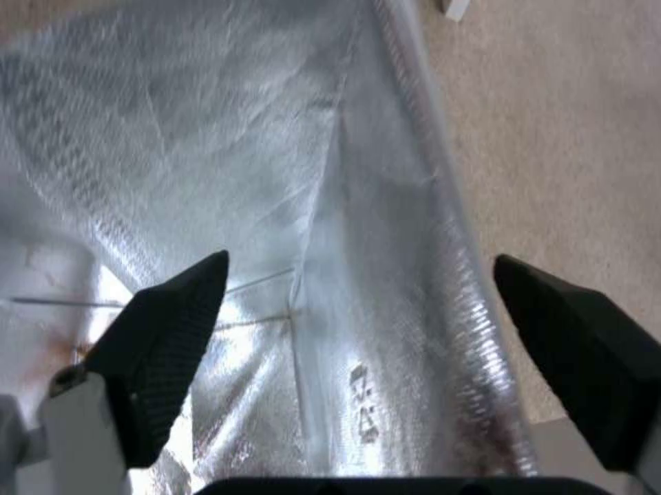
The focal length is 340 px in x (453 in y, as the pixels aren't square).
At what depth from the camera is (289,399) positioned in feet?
1.06

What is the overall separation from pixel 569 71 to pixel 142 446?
74.7 cm

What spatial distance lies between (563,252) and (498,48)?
0.30m

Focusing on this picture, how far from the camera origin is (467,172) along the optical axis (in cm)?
46.1

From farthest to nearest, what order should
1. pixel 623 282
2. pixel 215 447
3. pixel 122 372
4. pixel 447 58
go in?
pixel 447 58 > pixel 623 282 > pixel 215 447 > pixel 122 372

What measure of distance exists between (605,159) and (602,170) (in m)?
0.02

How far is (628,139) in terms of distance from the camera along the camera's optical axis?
1.795ft

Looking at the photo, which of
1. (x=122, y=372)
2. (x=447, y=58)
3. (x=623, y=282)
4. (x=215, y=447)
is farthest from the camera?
(x=447, y=58)

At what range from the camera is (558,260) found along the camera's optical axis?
0.43m

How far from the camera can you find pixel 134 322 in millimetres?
76

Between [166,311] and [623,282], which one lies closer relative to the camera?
[166,311]

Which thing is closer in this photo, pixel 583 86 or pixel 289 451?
pixel 289 451

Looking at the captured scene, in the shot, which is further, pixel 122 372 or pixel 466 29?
pixel 466 29

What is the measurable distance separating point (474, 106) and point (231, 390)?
1.500ft

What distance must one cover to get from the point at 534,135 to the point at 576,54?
218 millimetres

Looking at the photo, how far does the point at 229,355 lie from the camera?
324 millimetres

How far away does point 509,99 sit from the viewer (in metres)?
0.53

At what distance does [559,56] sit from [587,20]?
0.14 metres

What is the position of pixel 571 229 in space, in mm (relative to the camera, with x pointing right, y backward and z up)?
(333, -458, 21)

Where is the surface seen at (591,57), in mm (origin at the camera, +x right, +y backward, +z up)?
(486, -615, 271)

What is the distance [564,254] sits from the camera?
0.44m

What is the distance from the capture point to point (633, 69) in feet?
2.05

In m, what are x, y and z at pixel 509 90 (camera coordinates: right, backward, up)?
(0.289, -0.539, 0.196)
